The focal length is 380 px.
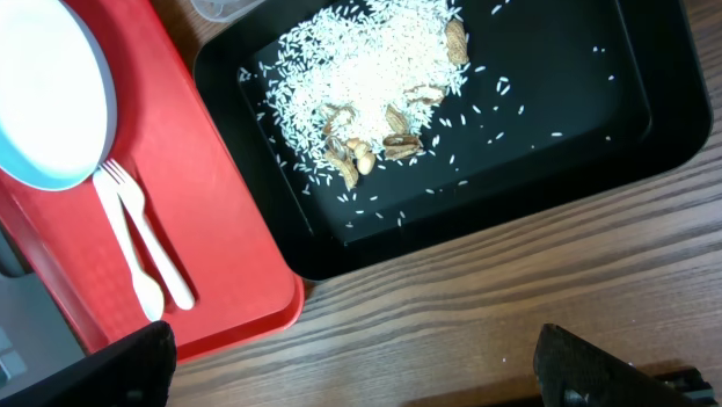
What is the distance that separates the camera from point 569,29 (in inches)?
8.94

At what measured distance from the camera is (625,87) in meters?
0.229

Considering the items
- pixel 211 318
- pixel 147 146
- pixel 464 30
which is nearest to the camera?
pixel 464 30

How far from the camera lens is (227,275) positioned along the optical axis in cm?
35.1

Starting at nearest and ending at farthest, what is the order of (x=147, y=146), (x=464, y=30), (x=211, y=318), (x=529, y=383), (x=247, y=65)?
(x=464, y=30) < (x=247, y=65) < (x=529, y=383) < (x=147, y=146) < (x=211, y=318)

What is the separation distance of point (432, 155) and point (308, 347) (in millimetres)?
216

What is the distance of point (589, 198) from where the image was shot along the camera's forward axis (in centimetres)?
22.2

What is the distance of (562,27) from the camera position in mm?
227

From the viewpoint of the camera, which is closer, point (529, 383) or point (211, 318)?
point (529, 383)

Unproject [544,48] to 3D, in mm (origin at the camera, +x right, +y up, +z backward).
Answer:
(113, 96, -233)

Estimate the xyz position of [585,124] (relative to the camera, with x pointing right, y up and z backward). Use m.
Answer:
(0.143, 0.050, -0.240)

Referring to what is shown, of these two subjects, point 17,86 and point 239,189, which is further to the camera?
point 17,86

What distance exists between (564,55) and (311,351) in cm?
31.6

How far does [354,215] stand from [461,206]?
8.3 cm

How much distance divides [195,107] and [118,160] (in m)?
0.104

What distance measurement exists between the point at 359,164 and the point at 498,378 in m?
0.213

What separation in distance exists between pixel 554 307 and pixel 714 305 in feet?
0.319

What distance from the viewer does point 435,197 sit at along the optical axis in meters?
0.279

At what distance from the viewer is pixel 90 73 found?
0.319 m

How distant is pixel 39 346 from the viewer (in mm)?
412

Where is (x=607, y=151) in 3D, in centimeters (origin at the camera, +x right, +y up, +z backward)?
(15.8, 3.3, -24.2)

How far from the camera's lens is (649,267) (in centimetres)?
25.9
